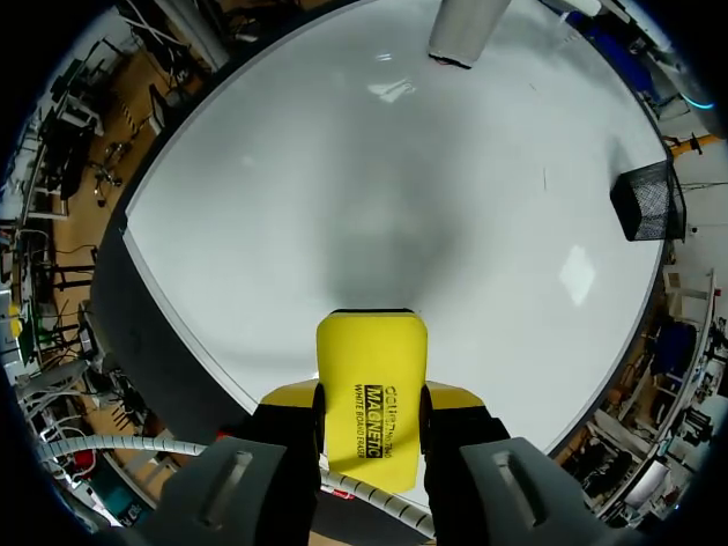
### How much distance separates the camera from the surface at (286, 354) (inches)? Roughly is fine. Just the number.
7

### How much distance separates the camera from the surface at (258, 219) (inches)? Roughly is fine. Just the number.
7

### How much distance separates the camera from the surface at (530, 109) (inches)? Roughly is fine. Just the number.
7

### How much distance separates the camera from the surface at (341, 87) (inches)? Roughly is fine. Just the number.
7

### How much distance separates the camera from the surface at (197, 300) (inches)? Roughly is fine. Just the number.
7

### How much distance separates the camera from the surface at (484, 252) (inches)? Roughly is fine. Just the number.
7

